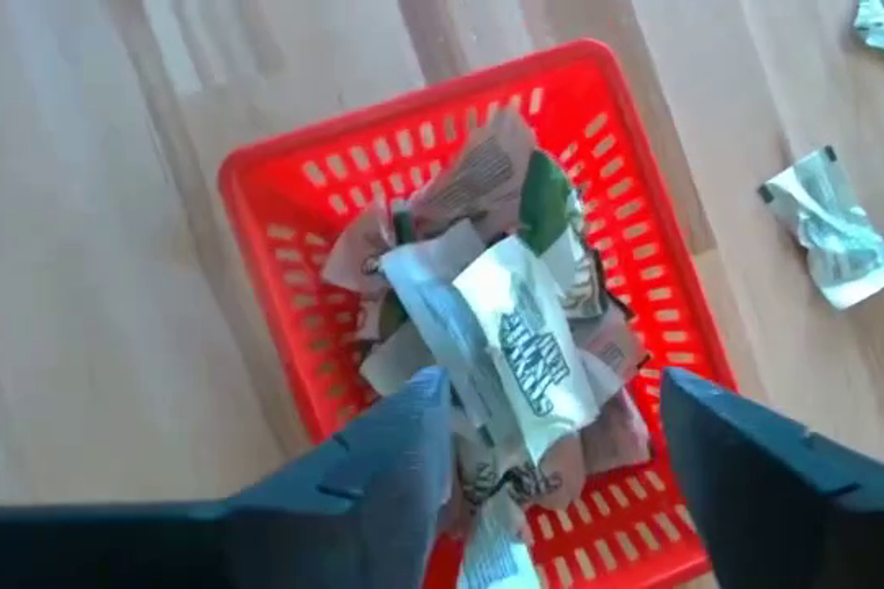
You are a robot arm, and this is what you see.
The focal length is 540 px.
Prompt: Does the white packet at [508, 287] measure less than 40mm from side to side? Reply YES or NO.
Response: YES

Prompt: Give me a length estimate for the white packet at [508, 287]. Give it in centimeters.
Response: 5.9

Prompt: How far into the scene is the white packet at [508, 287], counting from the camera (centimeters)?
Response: 15.0

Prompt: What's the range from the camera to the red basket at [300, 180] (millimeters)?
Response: 155

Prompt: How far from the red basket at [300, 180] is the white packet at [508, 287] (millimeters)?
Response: 68

